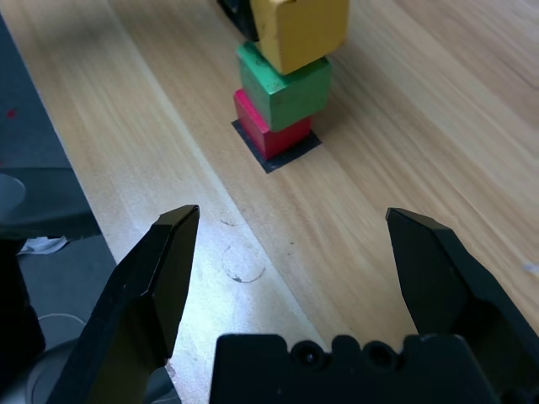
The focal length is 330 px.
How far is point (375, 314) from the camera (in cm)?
20.5
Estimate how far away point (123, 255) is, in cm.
22.5
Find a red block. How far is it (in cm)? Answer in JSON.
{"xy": [270, 143], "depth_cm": 22.8}
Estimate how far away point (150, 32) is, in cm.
29.5
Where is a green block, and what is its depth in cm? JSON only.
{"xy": [287, 98], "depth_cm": 18.9}
